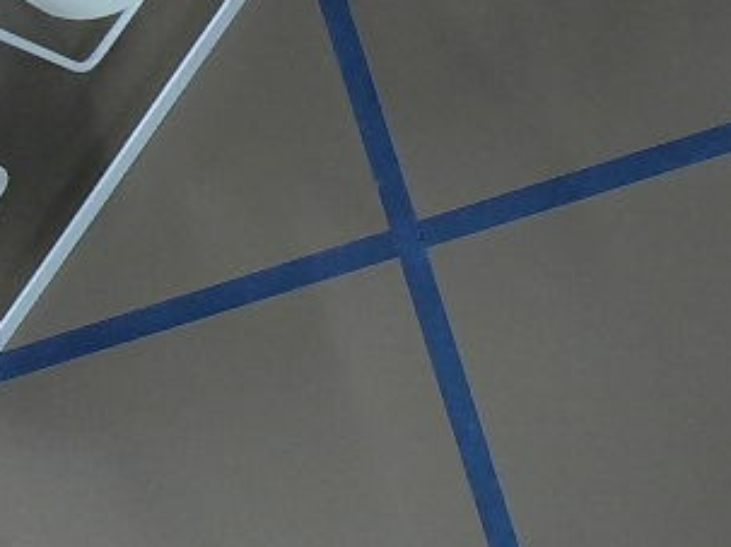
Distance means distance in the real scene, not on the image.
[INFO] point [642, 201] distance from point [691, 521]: 110 millimeters
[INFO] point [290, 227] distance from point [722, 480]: 171 millimeters
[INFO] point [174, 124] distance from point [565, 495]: 188 millimeters
